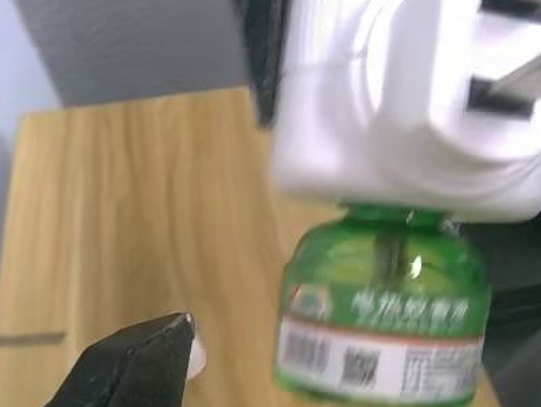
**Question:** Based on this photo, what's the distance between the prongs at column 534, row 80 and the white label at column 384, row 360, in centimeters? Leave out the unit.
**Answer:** 4.8

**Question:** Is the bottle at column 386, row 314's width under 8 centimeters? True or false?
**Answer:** True.

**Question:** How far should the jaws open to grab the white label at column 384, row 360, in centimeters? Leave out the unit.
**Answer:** 1.1

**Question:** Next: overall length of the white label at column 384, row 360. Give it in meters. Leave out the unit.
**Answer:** 0.038

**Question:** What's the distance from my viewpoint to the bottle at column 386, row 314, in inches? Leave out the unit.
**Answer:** 3.5

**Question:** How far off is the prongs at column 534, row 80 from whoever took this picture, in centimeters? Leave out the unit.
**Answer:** 7.0

